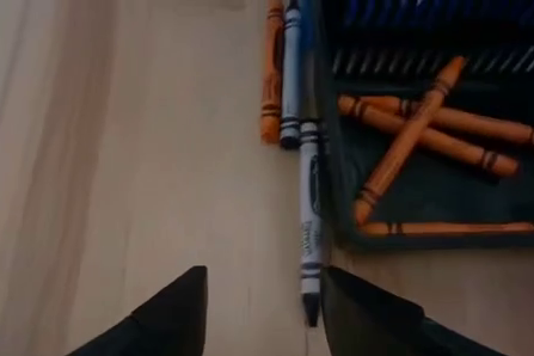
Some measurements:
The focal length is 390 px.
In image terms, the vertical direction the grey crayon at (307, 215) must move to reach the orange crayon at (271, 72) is up.
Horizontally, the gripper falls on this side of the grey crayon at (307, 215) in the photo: left
